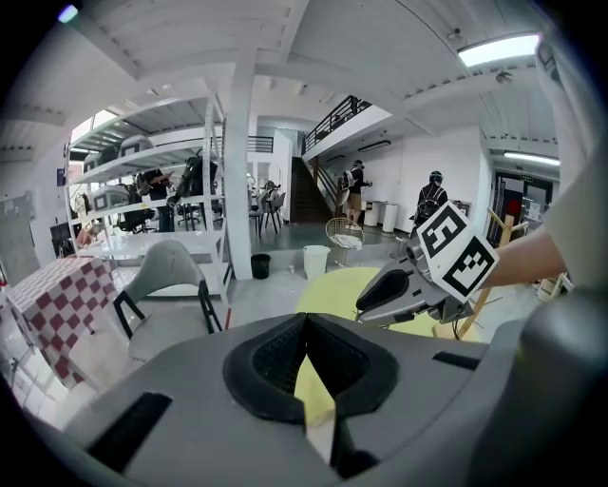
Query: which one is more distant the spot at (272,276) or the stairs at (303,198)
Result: The stairs at (303,198)
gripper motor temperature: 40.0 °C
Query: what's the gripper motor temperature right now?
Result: 40.0 °C
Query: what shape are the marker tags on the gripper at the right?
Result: square
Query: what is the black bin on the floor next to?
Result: it's next to a white bin, near the white pillar.
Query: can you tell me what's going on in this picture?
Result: a gripper's dark jaws are in the foreground of a bright, white-walled room with metal shelves, chairs, a staircase and several people, while another gripper with black and white markers reaches in from the right.
